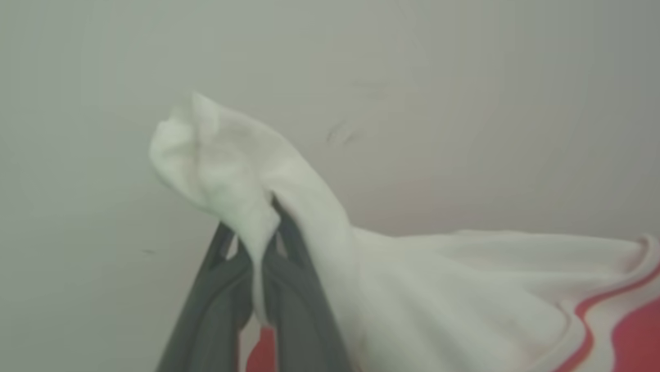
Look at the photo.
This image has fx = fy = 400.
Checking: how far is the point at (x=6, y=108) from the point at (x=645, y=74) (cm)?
38.8
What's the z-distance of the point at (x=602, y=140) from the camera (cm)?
27.3
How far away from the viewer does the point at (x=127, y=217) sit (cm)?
25.6
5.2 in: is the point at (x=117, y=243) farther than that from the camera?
Yes
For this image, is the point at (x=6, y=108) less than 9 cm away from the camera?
No
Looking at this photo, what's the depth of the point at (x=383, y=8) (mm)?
226
